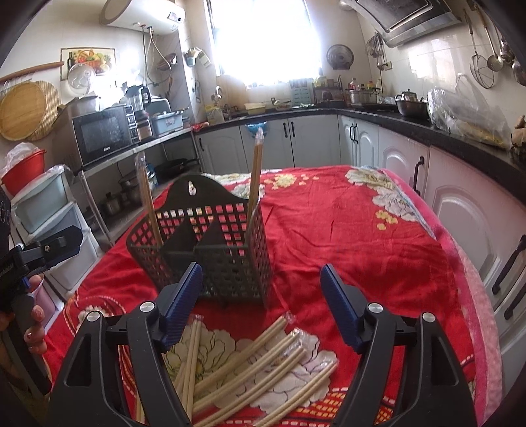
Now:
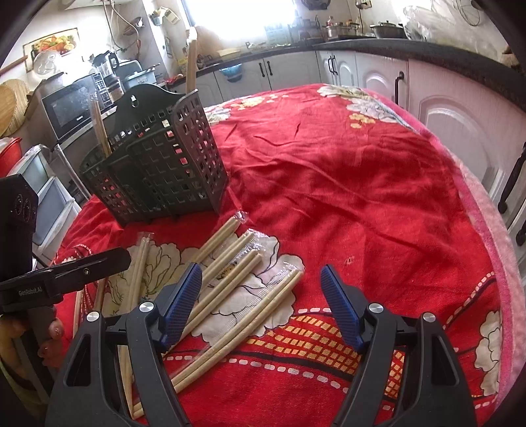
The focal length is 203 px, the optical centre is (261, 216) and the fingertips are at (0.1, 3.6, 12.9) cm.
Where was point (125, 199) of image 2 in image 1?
[174, 280]
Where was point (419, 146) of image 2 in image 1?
[432, 252]
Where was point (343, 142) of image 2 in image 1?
[372, 251]
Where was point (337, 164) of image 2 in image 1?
[366, 274]
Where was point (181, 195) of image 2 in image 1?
[233, 286]
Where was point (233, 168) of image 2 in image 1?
[279, 267]
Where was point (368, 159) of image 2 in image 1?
[391, 270]
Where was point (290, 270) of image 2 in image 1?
[328, 362]
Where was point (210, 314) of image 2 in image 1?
[266, 391]
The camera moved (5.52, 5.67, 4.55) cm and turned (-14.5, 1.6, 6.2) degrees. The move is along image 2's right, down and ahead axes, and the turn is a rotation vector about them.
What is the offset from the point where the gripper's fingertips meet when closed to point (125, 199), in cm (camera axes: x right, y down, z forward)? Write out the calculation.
Same point in image 1: (174, 280)
Lens distortion: too large to triangulate
Depth by eye ~ 21.6 cm
Right of the camera ~ -17.4 cm
Down from the camera ~ -2.1 cm
Offset = (right, down, depth) - fingertips = (-17.4, -2.1, 21.6) - (0.1, 3.6, 12.9) = (-17.5, -5.7, 8.7) cm
Between the fingers? no
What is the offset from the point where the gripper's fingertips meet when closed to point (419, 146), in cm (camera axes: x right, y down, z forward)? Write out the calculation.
Same point in image 1: (432, 252)
Lens distortion: too large to triangulate
Depth by eye ~ 18.4 cm
Right of the camera ~ 19.9 cm
Down from the camera ~ -8.8 cm
Offset = (right, down, depth) - fingertips = (19.9, -8.8, 18.4) - (0.1, 3.6, 12.9) = (19.8, -12.4, 5.5) cm
Between the fingers? no
